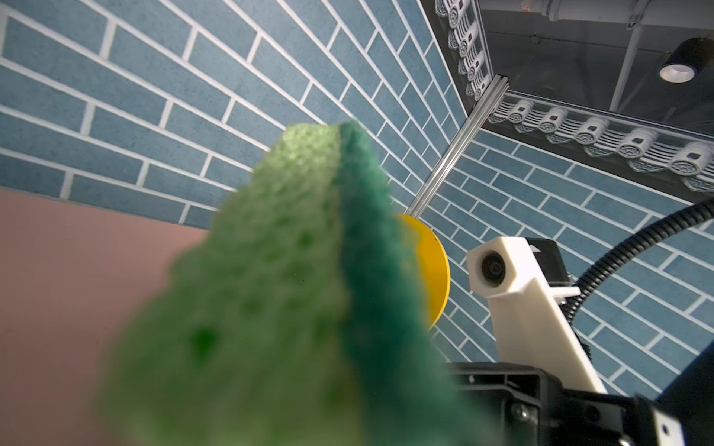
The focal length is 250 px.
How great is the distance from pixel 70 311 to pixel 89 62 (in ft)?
0.854

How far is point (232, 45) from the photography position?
0.313m

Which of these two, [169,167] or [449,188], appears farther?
[449,188]

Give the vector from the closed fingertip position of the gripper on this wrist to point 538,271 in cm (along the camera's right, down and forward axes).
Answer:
(10.0, -3.7, 3.5)

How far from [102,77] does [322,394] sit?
1.224 ft

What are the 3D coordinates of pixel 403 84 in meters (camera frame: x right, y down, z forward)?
(0.113, -0.299, 0.502)

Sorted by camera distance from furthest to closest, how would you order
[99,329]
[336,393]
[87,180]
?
1. [87,180]
2. [99,329]
3. [336,393]

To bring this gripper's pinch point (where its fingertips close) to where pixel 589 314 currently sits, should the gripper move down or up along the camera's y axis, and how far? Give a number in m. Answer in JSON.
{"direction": "down", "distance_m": 0.084}

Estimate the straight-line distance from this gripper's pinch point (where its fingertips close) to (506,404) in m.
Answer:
0.064

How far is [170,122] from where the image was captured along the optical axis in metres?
0.318

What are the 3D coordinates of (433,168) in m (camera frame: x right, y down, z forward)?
(0.257, -0.208, 0.745)

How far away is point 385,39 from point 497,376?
1.629 ft

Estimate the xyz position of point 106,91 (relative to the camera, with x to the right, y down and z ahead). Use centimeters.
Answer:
(-26.1, -15.6, 27.3)

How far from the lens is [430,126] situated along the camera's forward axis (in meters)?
0.626

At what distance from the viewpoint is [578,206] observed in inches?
21.57

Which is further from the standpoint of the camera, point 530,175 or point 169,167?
point 530,175

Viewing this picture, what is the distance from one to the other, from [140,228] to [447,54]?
24.22 inches

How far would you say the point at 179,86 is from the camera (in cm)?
30.5

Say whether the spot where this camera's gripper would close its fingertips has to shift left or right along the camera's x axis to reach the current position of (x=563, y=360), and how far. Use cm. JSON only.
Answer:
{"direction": "right", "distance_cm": 10.4}

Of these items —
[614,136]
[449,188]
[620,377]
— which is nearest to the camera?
[620,377]

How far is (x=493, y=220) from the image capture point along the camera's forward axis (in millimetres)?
652

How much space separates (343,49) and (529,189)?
0.527 metres

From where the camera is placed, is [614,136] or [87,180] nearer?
[87,180]

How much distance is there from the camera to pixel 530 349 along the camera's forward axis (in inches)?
5.18

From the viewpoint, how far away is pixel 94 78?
263 millimetres

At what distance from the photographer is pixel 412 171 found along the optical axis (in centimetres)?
69.0
